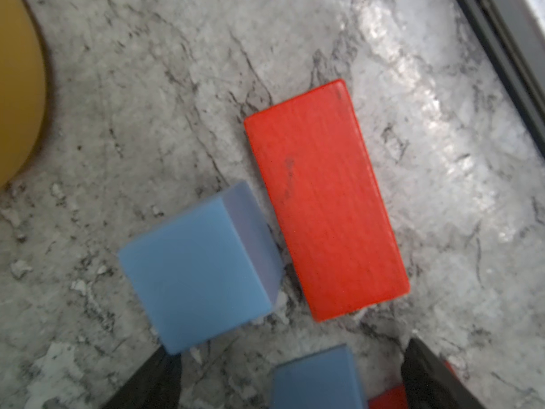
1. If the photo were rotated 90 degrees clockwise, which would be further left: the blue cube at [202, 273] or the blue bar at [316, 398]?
The blue bar.
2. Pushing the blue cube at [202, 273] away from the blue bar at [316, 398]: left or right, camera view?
Left.
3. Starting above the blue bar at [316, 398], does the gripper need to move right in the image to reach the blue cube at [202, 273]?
No.
